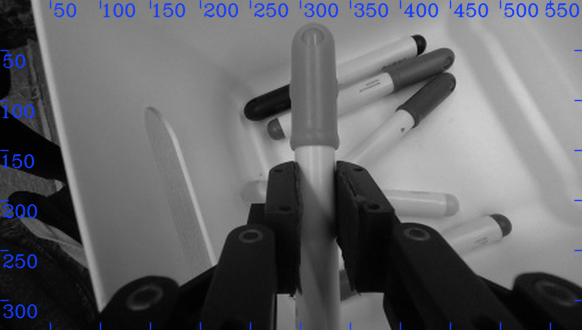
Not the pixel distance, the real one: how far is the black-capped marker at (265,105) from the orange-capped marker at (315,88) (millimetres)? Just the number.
103
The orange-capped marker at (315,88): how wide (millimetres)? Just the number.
17
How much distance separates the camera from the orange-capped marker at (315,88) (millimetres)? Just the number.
102
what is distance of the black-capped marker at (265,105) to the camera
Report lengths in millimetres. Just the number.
201
